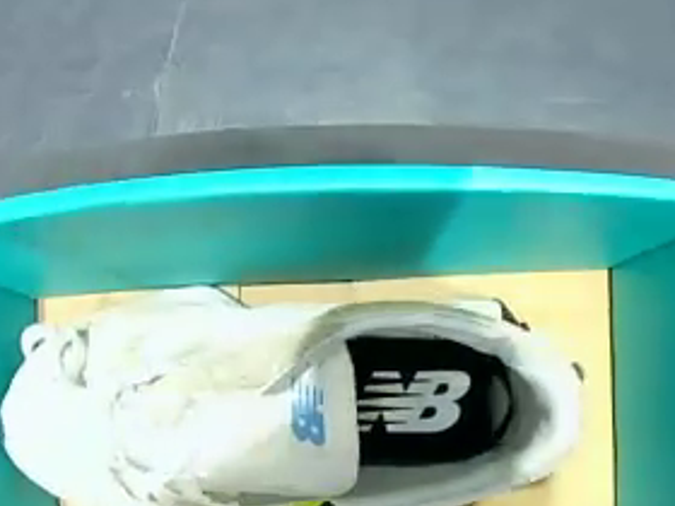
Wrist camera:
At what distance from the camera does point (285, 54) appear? 117.3cm
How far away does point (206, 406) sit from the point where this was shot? 18.7cm
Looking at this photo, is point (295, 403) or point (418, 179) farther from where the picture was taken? point (295, 403)
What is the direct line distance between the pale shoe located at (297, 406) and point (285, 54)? 112.9cm
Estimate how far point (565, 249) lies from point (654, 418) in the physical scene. 10.1cm
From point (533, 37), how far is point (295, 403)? 122.4cm
